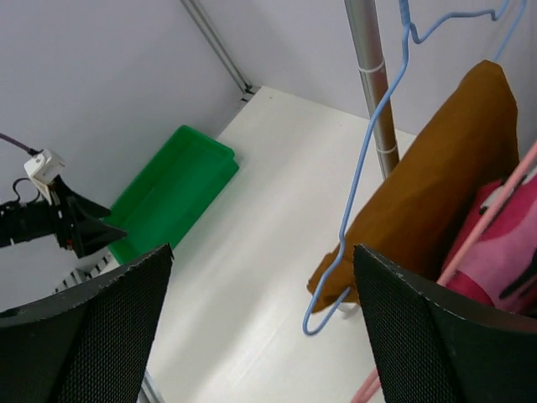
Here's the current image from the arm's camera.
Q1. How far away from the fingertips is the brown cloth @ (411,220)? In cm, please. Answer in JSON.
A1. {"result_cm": 20.9}

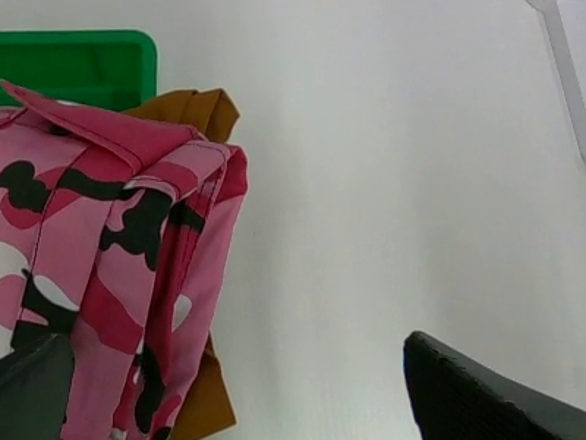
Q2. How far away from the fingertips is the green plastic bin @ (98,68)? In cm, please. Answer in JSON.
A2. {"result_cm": 37.1}

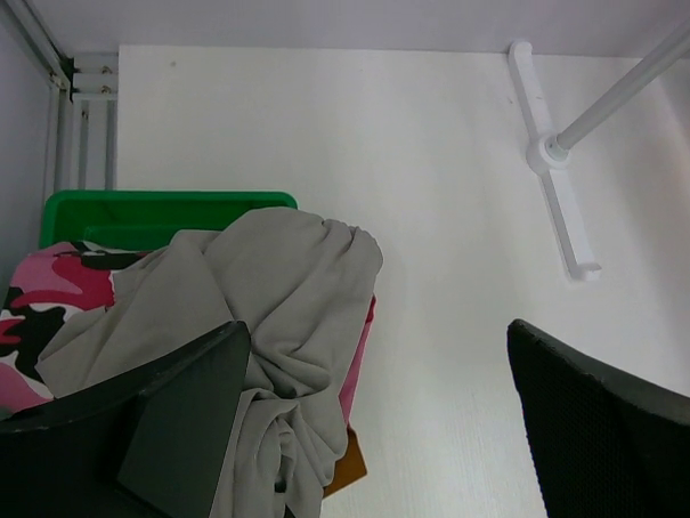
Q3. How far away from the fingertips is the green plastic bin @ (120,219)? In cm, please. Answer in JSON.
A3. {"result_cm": 43.9}

